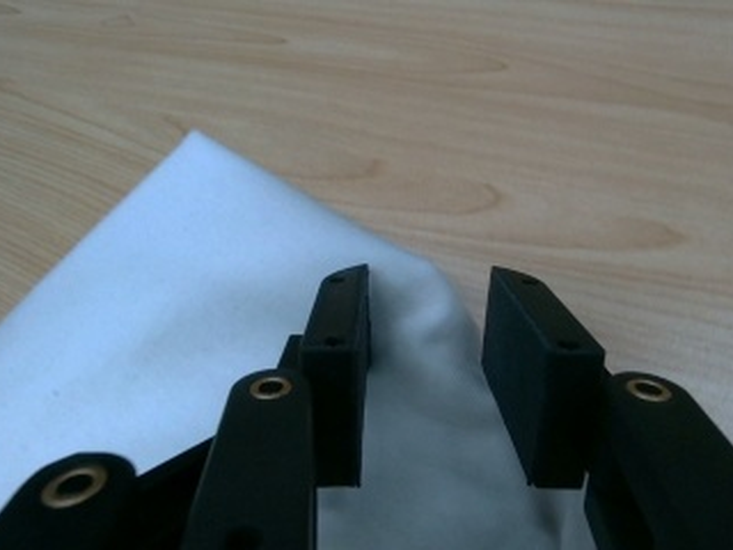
[request] What's the distance between pixel column 587, row 120 and pixel column 115, row 143?
A. 18 centimetres
B. 34 centimetres
[reply] A
[request] Work out how much farther pixel column 381, row 230 lies from the camera than pixel column 301, row 234 does.
A. 19 centimetres
B. 9 centimetres
C. 4 centimetres
[reply] C
[request] Need the camera-distance difference: pixel column 115, row 143 minus pixel column 681, row 315.
A. 20 centimetres
B. 5 centimetres
C. 12 centimetres
D. 8 centimetres
[reply] D
[request] Give me the range from the camera to pixel column 587, row 120.
A. 16 centimetres
B. 3 centimetres
C. 6 centimetres
D. 10 centimetres
[reply] A
[request] Estimate how far from the lens pixel column 30, row 134 is.
A. 21 centimetres
B. 33 centimetres
C. 14 centimetres
[reply] A
[request] i need the depth for pixel column 85, row 72
A. 8 centimetres
B. 23 centimetres
C. 11 centimetres
D. 16 centimetres
[reply] B
[request] Q: distance between pixel column 681, row 315 and pixel column 381, row 230?
A. 17 centimetres
B. 36 centimetres
C. 8 centimetres
[reply] C
